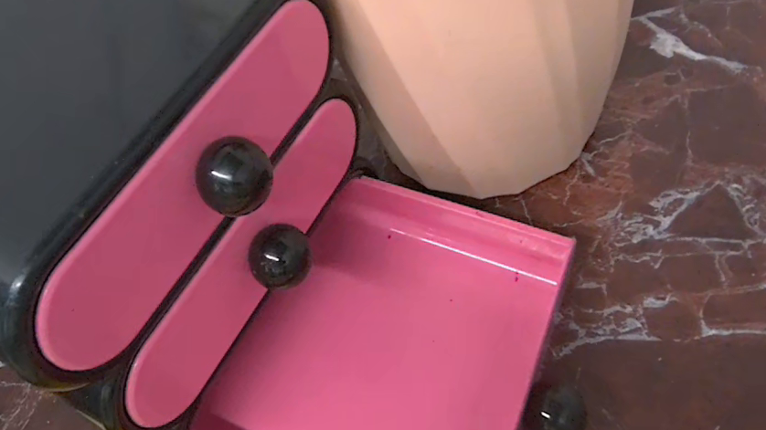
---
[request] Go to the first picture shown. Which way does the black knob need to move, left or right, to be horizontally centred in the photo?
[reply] Right
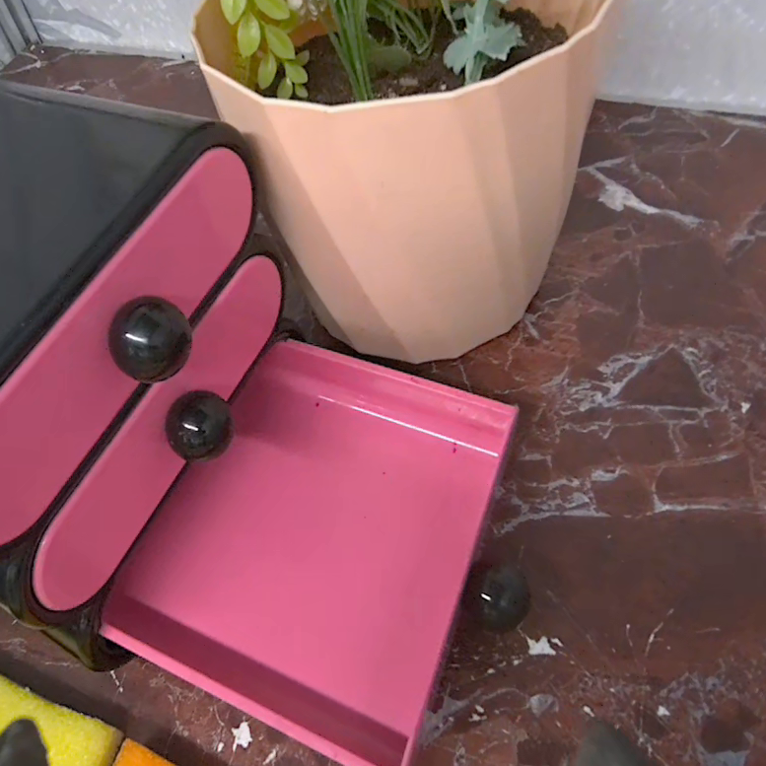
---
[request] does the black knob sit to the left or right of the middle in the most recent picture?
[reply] Left
